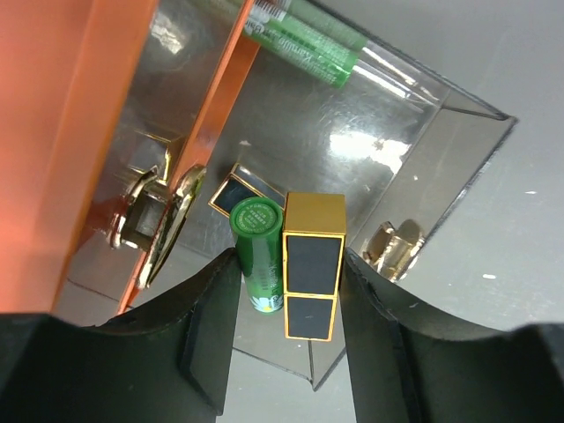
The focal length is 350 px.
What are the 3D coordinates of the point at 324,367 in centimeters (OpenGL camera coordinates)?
(2.0, -8.1, -18.0)

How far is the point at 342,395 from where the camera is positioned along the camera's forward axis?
0.276 meters

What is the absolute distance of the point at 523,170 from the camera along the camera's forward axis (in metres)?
0.206

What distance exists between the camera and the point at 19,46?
5.4 centimetres

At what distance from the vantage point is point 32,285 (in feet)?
0.223

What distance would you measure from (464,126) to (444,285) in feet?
0.397

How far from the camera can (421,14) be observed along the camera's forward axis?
0.177 meters

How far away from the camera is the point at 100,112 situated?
0.055 m

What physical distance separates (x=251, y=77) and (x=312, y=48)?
1.66 inches

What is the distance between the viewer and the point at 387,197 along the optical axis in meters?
0.214

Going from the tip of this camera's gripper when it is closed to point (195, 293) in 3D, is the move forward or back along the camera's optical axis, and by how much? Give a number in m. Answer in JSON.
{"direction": "back", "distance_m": 0.055}

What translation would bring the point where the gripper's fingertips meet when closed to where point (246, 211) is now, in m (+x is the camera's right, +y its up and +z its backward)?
(-0.016, 0.019, 0.019)

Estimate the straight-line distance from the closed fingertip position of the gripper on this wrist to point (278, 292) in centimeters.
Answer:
1.7

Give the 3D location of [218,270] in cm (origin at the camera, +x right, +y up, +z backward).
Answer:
(-2.2, -1.9, -11.4)

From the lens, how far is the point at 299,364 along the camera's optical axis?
0.869 ft

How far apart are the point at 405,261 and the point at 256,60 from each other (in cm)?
13.3

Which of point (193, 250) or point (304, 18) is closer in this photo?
point (304, 18)

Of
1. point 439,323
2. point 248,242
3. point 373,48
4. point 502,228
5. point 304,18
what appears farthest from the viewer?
point 502,228

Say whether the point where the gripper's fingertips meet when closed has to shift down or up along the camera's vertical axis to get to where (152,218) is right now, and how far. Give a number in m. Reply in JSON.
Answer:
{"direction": "up", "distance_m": 0.017}

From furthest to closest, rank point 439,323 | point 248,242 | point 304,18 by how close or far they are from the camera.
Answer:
1. point 304,18
2. point 248,242
3. point 439,323

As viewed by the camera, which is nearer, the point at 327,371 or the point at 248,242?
the point at 248,242

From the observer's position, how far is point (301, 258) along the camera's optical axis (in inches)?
5.13

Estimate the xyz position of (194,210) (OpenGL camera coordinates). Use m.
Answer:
(-0.059, 0.001, -0.219)

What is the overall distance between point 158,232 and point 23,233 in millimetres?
37

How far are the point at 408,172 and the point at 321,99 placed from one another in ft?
0.226

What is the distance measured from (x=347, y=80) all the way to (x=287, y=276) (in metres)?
0.116

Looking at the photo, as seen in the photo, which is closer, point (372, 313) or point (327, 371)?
point (372, 313)
